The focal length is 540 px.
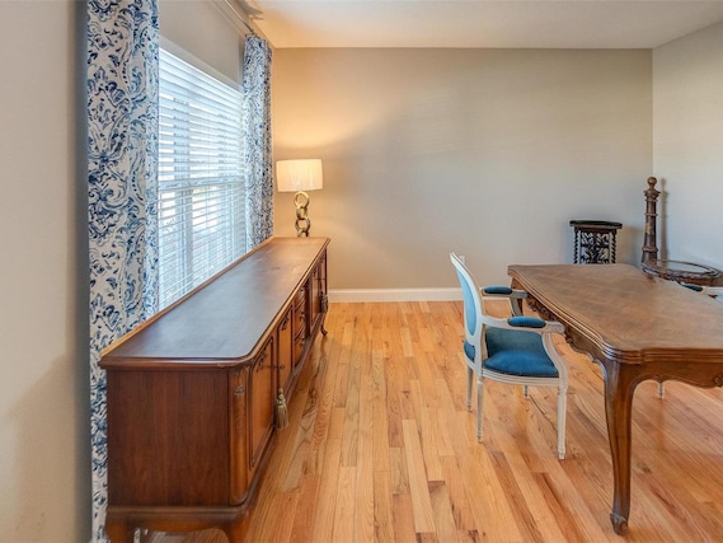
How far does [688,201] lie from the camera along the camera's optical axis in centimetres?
506

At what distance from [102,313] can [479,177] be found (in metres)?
4.48

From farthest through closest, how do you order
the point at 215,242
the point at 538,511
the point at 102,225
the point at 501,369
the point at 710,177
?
the point at 710,177
the point at 215,242
the point at 501,369
the point at 538,511
the point at 102,225

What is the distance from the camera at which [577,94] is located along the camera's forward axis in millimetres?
5468

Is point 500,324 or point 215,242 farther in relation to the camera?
point 215,242

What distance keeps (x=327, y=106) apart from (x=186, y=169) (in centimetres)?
269

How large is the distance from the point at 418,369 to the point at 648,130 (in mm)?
3759

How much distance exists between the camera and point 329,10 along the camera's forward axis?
4.08 m

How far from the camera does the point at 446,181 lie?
5547 mm

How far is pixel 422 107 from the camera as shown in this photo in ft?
17.8

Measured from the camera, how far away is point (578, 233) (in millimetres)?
5460

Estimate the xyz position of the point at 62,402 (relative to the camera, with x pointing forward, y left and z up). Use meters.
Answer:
(1.67, 0.93, -0.41)

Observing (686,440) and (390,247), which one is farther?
(390,247)

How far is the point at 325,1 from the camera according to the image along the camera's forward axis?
3861mm

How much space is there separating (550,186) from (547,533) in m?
4.22

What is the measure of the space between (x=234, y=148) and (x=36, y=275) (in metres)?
2.76

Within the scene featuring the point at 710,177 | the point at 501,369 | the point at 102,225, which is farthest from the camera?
the point at 710,177

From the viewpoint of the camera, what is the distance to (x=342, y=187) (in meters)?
5.49

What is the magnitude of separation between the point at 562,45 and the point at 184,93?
390cm

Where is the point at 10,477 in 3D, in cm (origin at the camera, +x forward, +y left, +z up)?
(142, 93, -55)

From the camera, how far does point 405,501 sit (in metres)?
2.21

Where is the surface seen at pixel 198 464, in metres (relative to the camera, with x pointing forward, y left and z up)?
(1.66, 0.50, -0.60)

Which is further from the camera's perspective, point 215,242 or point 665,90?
point 665,90
